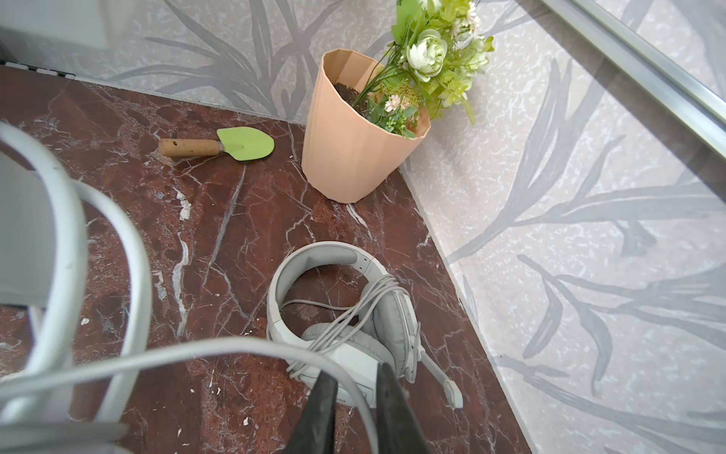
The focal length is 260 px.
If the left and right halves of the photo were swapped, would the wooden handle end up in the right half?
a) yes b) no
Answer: a
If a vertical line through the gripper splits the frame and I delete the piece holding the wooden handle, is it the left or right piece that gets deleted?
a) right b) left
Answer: b
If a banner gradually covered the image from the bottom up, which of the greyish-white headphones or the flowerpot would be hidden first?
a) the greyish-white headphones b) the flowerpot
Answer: a
